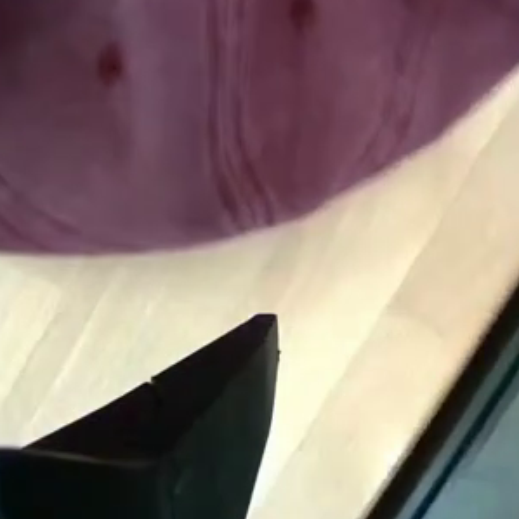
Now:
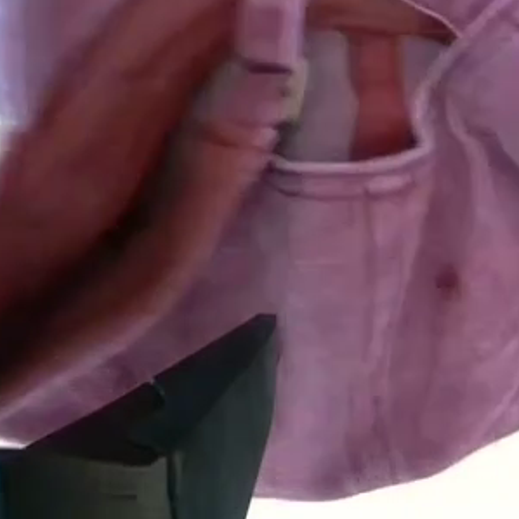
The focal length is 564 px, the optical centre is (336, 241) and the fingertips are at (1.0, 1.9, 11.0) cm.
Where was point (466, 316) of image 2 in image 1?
[323, 41]
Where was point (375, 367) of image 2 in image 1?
[236, 106]
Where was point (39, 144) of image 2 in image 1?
out of view
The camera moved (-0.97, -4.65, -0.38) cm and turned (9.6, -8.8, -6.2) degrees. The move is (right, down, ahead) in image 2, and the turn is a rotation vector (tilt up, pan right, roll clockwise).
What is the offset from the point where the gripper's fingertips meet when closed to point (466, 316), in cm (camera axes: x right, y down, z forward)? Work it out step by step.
In image 1: (323, 41)
Lens distortion: small
With the camera's turn undone = (323, 41) rotated by (-9.6, 8.8, 6.2) degrees = (425, 145)
Shift in y = 145 - 316 = -171 px
Pixels from centre = 145 - 241 = -96 px
Depth = (focal length * move down - pixels from centre * move ahead) / shift = (564 * (-4.65) - (-96) * (-0.38)) / (-171) = (-2622.6 - 36.48) / (-171) = -2659.08 / (-171) = 15.6 cm
Right of the camera = (x - centre x) * depth / focal length = (466 - 336) * 15.6 / 564 = 3.6 cm
Down from the camera = (y - centre y) * depth / focal length = (316 - 241) * 15.6 / 564 = 2.1 cm
Offset = (right, down, depth) - fingertips = (3.6, 2.1, 15.6) - (1.0, 1.9, 11.0) = (2.6, 0.2, 4.6) cm
If I closed now, would that point be between the fingertips? no
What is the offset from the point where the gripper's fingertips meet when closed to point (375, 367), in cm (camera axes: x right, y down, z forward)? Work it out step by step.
In image 1: (236, 106)
Lens distortion: small
With the camera's turn undone = (236, 106) rotated by (-9.6, 8.8, 6.2) degrees = (335, 199)
Shift in y = 199 - 367 = -168 px
Pixels from centre = 199 - 241 = -42 px
Depth = (focal length * move down - pixels from centre * move ahead) / shift = (564 * (-4.65) - (-42) * (-0.38)) / (-168) = (-2622.6 - 15.96) / (-168) = -2638.56 / (-168) = 15.7 cm
Right of the camera = (x - centre x) * depth / focal length = (375 - 336) * 15.7 / 564 = 1.1 cm
Down from the camera = (y - centre y) * depth / focal length = (367 - 241) * 15.7 / 564 = 3.5 cm
Offset = (right, down, depth) - fingertips = (1.1, 3.5, 15.7) - (1.0, 1.9, 11.0) = (0.1, 1.6, 4.7) cm
If I closed now, would that point be between the fingertips? no
